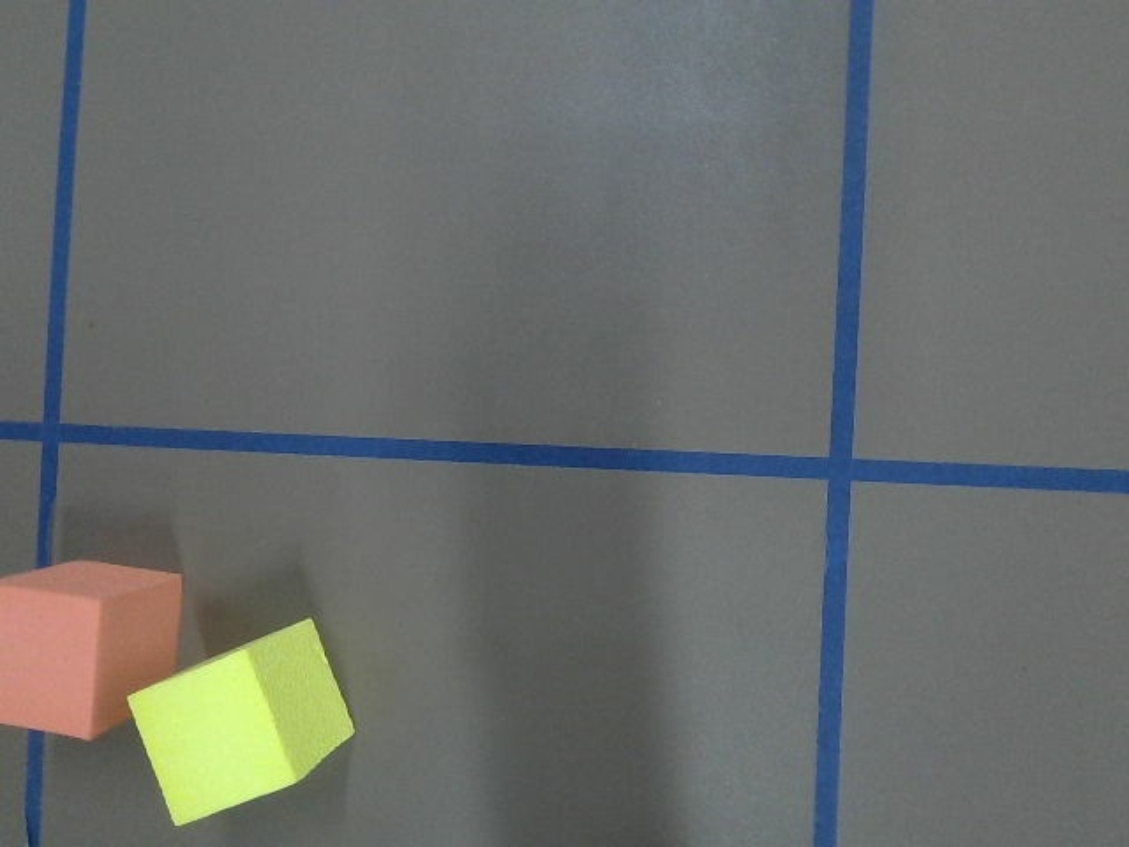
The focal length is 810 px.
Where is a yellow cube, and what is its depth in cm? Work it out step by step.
Location: (244, 722)
Edges: (218, 657), (270, 792)
Size in pixels = sqrt((270 - 218)^2 + (792 - 657)^2) = 145 px
Real size ≈ 6.1 cm
Distance = focal length * real size / size in pixels = 810 * 6.1 / 145 = 34.1 cm
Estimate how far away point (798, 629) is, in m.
0.371
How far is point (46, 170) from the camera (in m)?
0.431
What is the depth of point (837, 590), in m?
0.369
